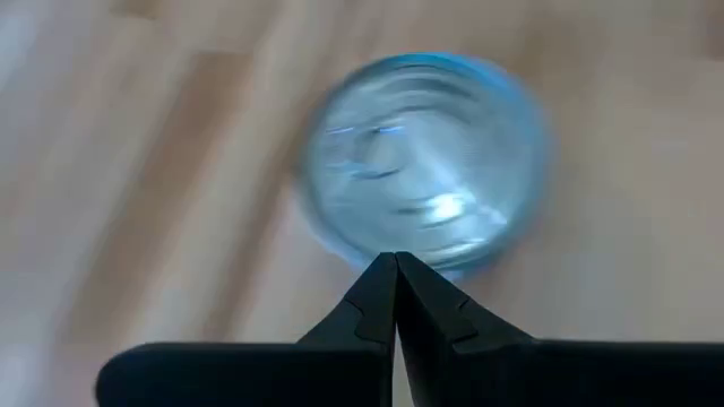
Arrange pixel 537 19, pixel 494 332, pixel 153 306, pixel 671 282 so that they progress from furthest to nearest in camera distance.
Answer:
pixel 537 19 > pixel 153 306 > pixel 671 282 > pixel 494 332

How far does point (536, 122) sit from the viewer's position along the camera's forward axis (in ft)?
0.523

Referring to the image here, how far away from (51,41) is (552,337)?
12.35 inches

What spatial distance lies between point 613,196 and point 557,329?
5.8cm

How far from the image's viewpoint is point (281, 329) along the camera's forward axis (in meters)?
0.146

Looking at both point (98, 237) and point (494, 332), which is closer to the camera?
point (494, 332)

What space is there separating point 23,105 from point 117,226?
0.108 metres

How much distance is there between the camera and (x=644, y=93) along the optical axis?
0.516ft

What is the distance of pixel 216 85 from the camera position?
7.56 inches

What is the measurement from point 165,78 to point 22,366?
0.493 feet

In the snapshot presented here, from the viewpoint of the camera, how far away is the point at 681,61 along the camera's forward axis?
16.0cm

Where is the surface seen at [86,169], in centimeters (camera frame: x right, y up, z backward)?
(-14.2, 1.9, -18.6)

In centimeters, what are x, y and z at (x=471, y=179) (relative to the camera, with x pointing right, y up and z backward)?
(4.4, 1.1, -15.0)

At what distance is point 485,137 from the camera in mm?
151

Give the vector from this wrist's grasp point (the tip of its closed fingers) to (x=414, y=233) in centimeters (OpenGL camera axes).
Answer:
(1.0, 0.8, -4.0)

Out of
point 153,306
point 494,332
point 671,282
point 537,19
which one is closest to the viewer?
point 494,332

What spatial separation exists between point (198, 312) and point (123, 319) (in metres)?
0.034

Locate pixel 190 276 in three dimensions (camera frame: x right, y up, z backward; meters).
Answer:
(-0.075, -0.030, -0.158)

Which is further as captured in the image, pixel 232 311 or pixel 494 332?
pixel 232 311

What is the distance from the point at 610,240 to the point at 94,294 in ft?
0.714

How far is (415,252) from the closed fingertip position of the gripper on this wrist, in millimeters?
39

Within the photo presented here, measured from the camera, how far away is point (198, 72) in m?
0.197

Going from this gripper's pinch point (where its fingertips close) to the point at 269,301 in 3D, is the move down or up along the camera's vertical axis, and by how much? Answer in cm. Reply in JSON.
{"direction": "down", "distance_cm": 2.0}

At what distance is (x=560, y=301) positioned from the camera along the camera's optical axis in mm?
135

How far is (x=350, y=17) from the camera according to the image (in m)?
0.195

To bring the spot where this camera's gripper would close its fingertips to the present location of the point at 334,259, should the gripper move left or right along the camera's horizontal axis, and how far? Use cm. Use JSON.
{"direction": "left", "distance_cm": 2.3}

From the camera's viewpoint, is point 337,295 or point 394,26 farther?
point 394,26
